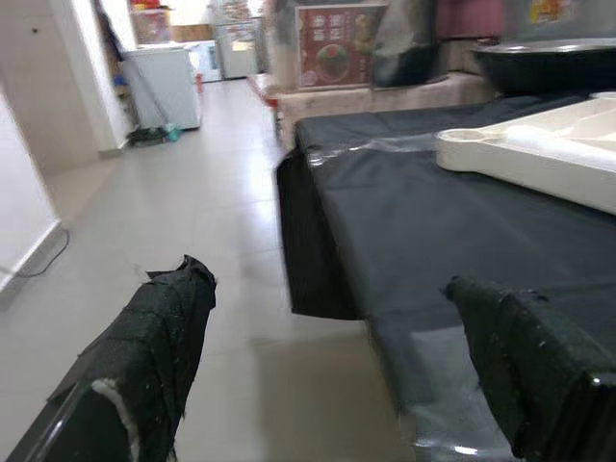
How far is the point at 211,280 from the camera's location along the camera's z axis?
0.105 meters

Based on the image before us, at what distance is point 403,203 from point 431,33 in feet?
2.720

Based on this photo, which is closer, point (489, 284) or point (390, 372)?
point (489, 284)

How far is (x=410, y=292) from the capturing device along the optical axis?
0.832ft

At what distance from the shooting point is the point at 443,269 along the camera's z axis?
27.1 centimetres

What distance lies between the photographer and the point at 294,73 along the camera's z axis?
3.247 ft

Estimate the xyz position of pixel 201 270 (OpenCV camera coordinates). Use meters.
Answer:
(-0.027, 0.010, 0.100)

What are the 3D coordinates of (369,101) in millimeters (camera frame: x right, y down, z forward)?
(153, -330, 1005)

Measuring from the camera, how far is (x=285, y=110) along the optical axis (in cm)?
97.6

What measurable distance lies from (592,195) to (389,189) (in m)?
0.177

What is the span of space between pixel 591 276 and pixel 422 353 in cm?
13.7

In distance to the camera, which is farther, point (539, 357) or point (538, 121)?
point (538, 121)

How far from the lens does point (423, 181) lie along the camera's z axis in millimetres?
412

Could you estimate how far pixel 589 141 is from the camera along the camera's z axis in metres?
0.411

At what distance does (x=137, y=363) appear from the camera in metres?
0.063

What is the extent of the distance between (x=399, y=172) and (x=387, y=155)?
64 millimetres

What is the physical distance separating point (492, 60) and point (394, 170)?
54.6 centimetres

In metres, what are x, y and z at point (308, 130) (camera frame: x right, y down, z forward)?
(-0.002, -0.163, 0.641)

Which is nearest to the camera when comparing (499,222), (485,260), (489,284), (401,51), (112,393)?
(112,393)

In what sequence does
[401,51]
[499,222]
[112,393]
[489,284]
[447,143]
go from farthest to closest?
[401,51] > [447,143] > [499,222] > [489,284] > [112,393]

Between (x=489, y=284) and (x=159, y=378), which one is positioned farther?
(x=489, y=284)

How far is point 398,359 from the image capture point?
0.686ft

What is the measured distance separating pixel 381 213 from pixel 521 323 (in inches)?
11.12
